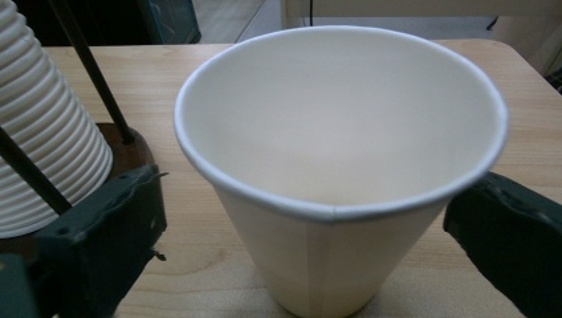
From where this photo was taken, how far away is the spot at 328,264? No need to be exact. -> 62 mm
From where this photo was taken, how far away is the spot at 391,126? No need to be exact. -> 100 mm
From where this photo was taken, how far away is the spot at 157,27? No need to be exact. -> 1364 mm
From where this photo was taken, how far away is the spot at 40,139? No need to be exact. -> 124 mm
